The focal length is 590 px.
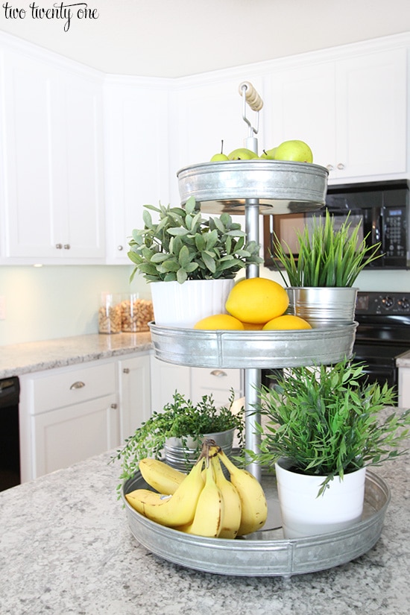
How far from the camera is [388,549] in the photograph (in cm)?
83

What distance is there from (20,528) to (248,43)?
269 centimetres

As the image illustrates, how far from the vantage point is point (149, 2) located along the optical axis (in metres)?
2.41

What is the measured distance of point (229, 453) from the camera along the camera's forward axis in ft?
3.40

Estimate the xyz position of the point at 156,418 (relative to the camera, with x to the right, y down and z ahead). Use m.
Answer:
(-0.08, 0.19, 1.01)

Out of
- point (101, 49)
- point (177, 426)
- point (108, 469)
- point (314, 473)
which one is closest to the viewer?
point (314, 473)

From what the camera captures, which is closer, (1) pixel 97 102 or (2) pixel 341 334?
(2) pixel 341 334

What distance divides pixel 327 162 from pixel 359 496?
102 inches

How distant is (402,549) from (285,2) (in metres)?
2.27

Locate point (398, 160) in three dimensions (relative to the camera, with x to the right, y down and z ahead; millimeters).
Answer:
(968, -735, 2934)

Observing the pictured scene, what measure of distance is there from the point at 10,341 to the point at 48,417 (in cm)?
76

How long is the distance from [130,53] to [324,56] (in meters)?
1.02

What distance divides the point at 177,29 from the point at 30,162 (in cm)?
96

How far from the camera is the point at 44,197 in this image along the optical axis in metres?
3.01

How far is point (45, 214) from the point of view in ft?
9.90

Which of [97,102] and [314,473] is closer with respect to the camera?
[314,473]

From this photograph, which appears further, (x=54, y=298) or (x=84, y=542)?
(x=54, y=298)

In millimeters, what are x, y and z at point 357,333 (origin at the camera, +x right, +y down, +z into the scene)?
(799, 137, 3072)

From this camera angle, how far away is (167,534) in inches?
29.8

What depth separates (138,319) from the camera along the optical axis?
3.75 metres

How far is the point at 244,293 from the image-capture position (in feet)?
2.94

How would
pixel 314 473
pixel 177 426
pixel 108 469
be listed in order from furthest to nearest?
pixel 108 469, pixel 177 426, pixel 314 473

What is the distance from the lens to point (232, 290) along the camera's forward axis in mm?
932
